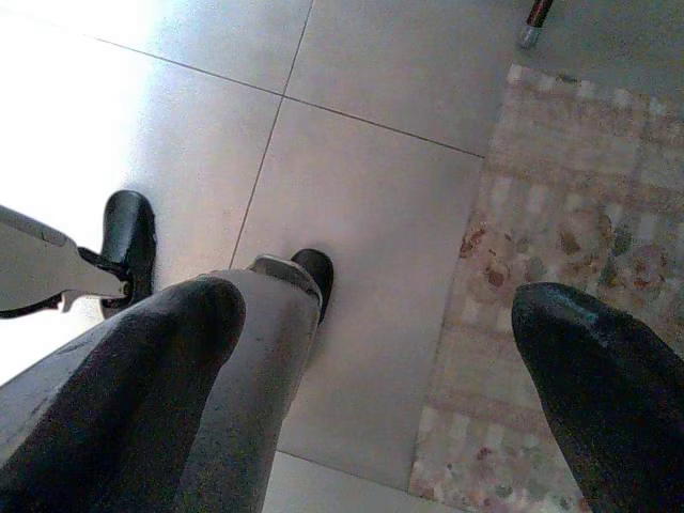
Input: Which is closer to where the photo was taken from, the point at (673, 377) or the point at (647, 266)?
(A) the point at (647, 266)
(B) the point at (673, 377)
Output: (B)
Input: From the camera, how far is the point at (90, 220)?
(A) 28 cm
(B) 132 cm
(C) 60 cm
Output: (C)
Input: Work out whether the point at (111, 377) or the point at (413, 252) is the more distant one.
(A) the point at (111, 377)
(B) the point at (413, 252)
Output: (B)
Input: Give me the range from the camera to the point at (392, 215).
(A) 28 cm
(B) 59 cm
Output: (B)
